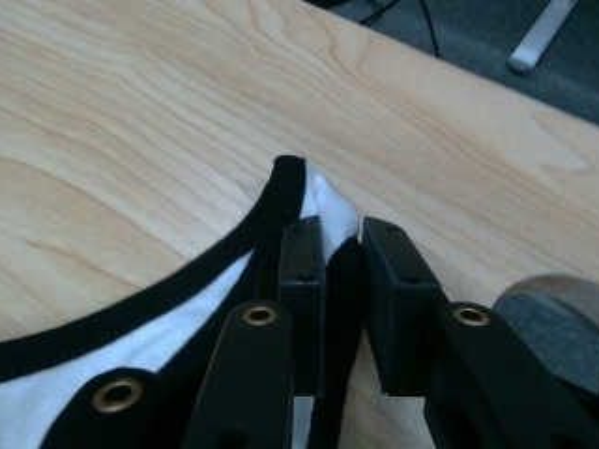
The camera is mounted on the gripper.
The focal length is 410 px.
Prompt: Please tell me the depth of the point at column 506, row 79 as seen from the camera. Answer in cm.
Response: 114.7

Prompt: What's the distance between the point at column 506, row 79 and the point at column 6, row 227 in cm?
Response: 129.5

Prompt: Tell me the distance from the camera to the point at column 322, row 19. Answer in cm.
Response: 17.2

Prompt: distance from camera to the point at column 60, row 90 in cm?
Response: 15.3

